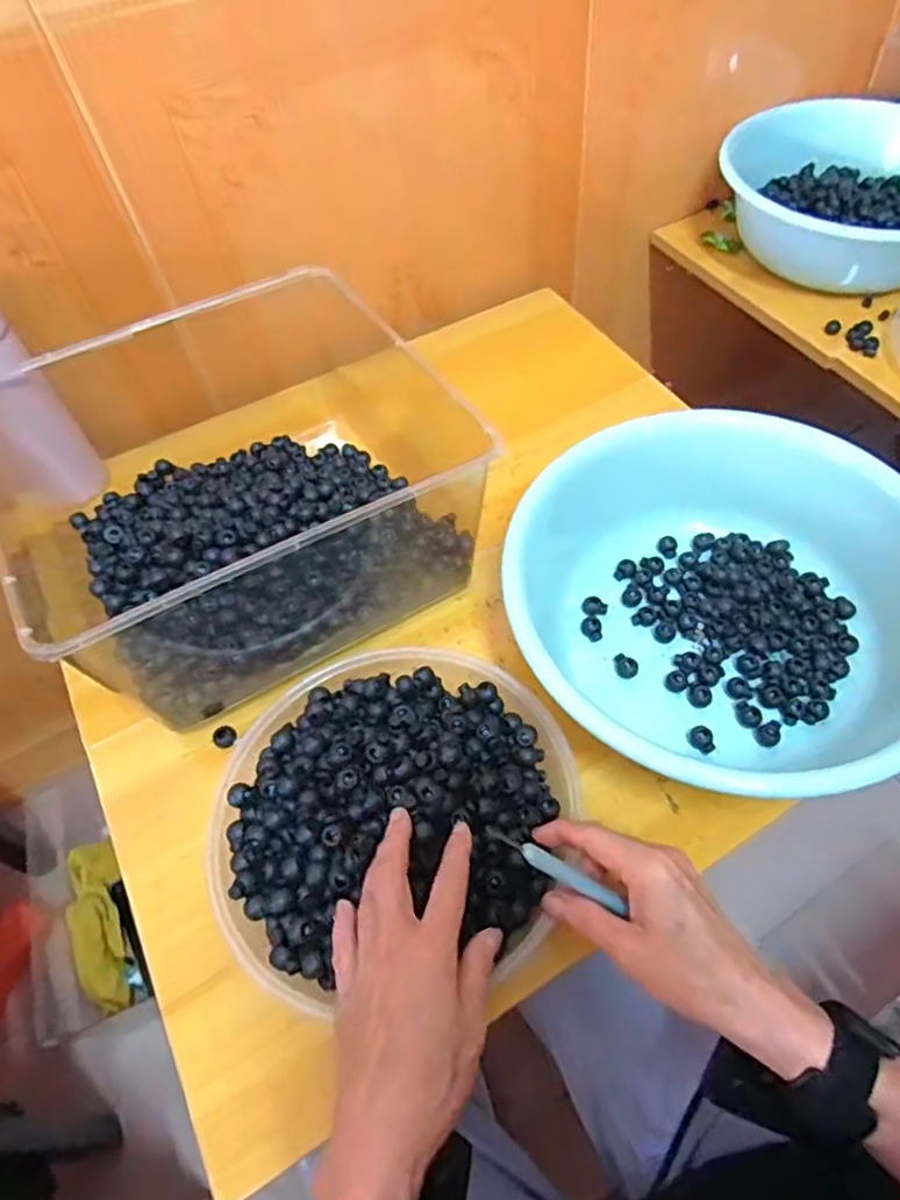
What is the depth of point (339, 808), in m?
0.422
